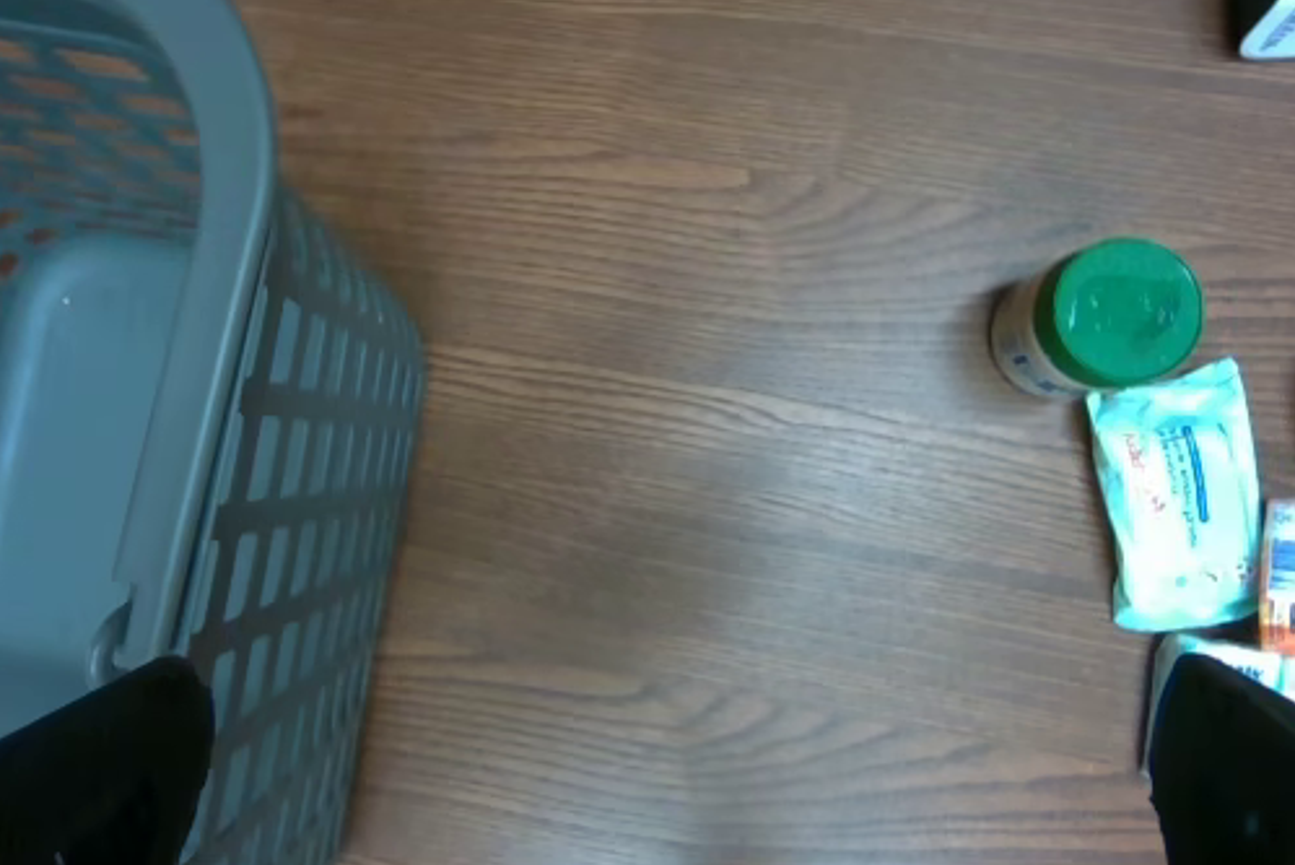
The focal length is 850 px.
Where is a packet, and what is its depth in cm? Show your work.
Pixel: (1171, 427)
Edge pixels: (1105, 506), (1257, 487)
Span in the image = √((1257 − 1105)² + (506 − 487)²) = 153 px
True span ≈ 7.4 cm
Distance = focal length × true span / span in the image = 850 × 7.4 / 153 = 41.1 cm
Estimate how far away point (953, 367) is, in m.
0.456
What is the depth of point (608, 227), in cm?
47.2
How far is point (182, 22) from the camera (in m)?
0.198
